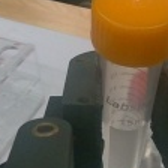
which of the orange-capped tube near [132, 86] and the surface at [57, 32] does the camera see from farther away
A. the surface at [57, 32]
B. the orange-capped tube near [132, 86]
A.
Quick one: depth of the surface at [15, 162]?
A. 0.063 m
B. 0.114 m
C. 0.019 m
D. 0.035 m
A.
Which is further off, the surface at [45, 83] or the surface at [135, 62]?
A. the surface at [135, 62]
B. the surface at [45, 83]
B.
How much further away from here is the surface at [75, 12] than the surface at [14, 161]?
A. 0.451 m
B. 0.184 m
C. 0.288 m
A.
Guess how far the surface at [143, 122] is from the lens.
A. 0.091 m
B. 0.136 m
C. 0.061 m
A.
